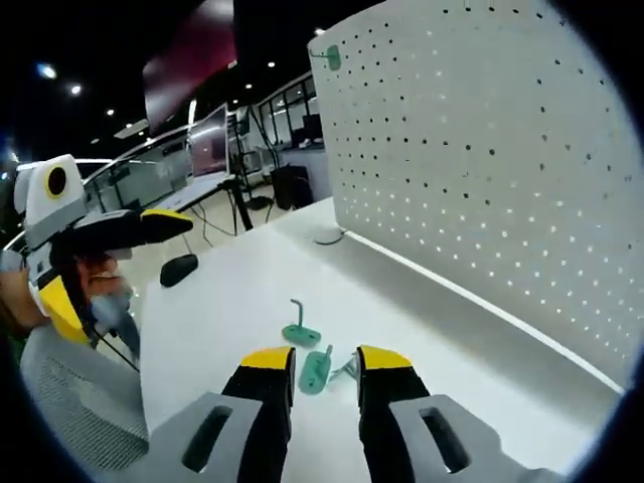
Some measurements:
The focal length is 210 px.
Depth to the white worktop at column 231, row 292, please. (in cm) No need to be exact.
31

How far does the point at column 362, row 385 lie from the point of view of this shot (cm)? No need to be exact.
7

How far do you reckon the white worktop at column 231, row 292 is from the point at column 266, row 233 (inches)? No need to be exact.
7

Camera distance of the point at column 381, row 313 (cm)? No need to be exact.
24

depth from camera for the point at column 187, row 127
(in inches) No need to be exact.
154

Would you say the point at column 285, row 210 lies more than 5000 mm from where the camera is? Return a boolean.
false

